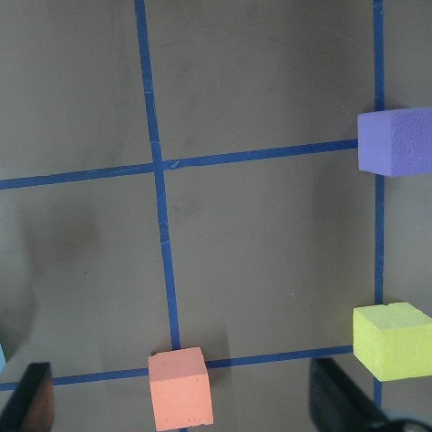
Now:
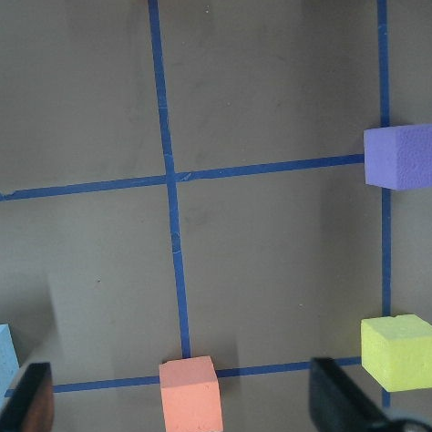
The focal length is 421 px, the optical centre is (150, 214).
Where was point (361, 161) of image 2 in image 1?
[354, 147]
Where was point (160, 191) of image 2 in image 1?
[147, 180]
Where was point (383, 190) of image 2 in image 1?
[376, 177]
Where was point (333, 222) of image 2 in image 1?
[325, 210]
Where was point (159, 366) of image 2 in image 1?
[148, 359]
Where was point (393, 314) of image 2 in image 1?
[385, 302]
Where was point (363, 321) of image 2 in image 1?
[355, 309]
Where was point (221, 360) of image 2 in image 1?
[211, 351]
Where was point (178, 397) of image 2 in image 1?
[167, 390]
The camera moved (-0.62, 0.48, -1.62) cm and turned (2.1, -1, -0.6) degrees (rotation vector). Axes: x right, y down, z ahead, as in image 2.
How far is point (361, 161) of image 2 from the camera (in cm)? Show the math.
Match in image 1: (354, 147)
Lens distortion: small
With the camera's turn undone = (354, 147) rotated by (-2.1, 1, 0.6) degrees = (363, 164)
Parallax in y = 164 - 161 = 3 px, too small to triangulate
Estimated depth: about 46.3 cm
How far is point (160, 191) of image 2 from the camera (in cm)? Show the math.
Match in image 1: (147, 180)
Lens distortion: small
With the camera's turn undone = (147, 180) rotated by (-2.1, 1, 0.6) degrees = (155, 196)
Parallax in x = 155 - 160 = -5 px, too small to triangulate
Estimated depth: about 46.9 cm
